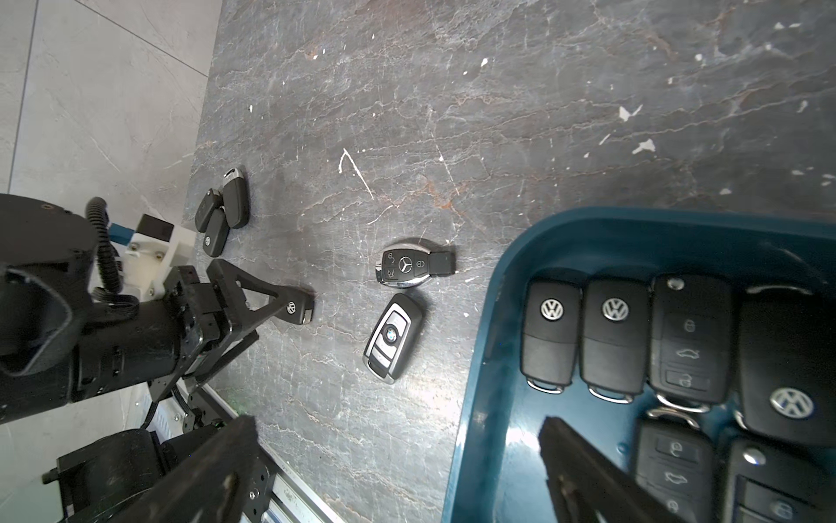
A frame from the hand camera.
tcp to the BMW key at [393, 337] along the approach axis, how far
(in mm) 133mm
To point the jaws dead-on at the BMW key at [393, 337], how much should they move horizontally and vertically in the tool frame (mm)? 10mm left, 77mm down
